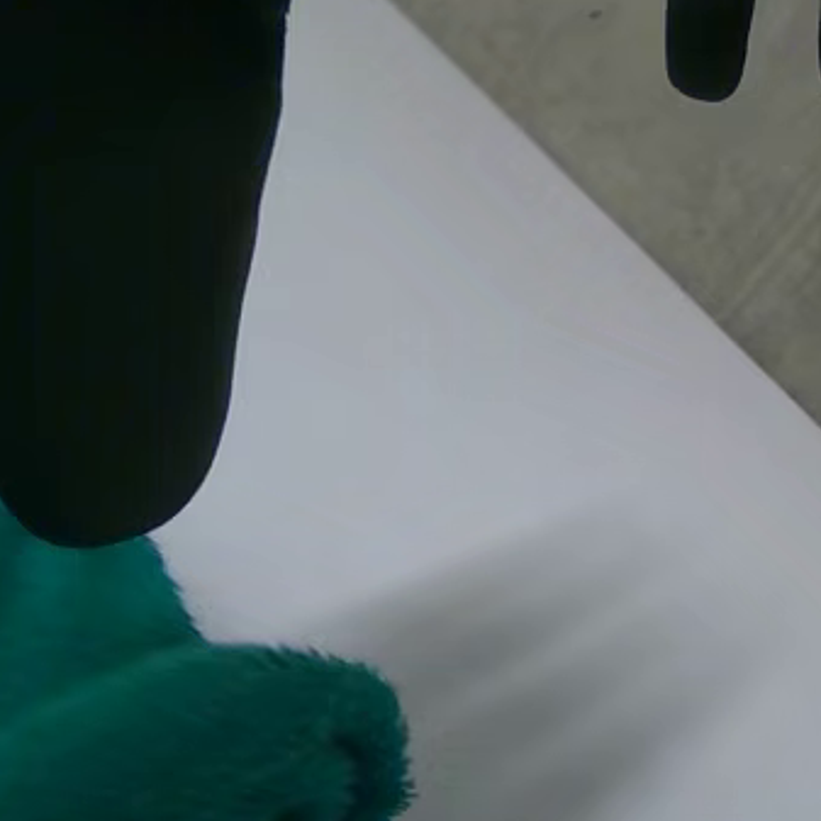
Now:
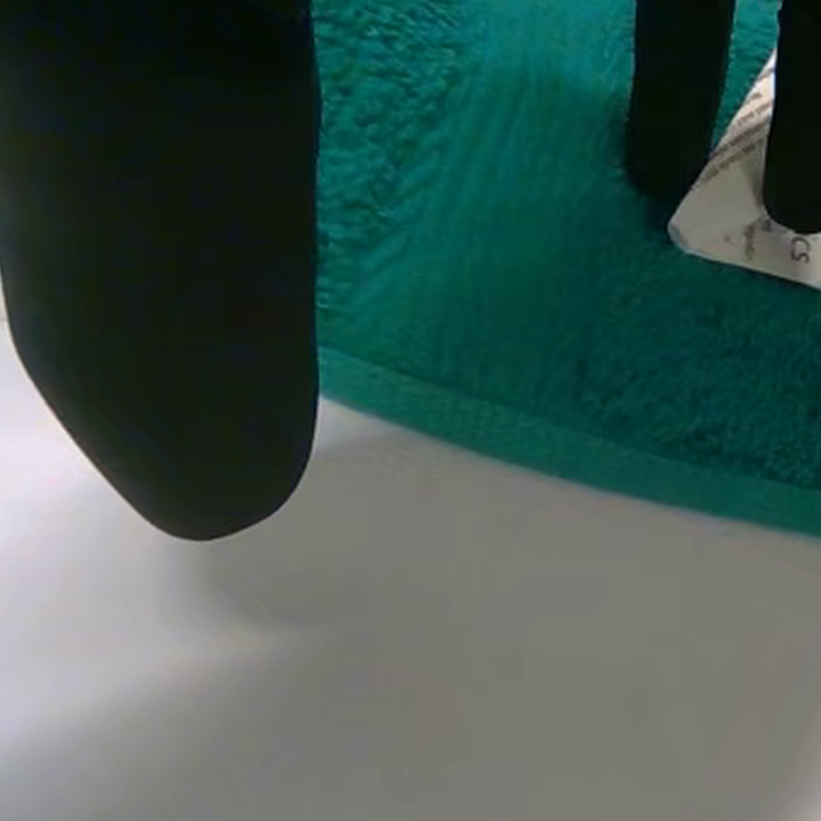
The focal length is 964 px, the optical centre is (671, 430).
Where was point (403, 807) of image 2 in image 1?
out of view
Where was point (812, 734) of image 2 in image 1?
out of view
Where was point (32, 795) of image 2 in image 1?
out of view
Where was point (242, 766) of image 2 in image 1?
out of view
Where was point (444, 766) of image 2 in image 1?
out of view
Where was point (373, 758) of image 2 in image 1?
out of view
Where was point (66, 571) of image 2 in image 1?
out of view
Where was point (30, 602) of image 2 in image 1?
out of view
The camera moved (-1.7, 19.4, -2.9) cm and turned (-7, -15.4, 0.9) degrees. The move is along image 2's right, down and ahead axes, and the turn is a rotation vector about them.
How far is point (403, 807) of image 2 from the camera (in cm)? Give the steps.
In image 1: out of view, so can't triangulate
Depth ~ 19.0 cm
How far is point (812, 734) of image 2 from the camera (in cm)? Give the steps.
In image 1: out of view, so can't triangulate
Depth ~ 21.8 cm
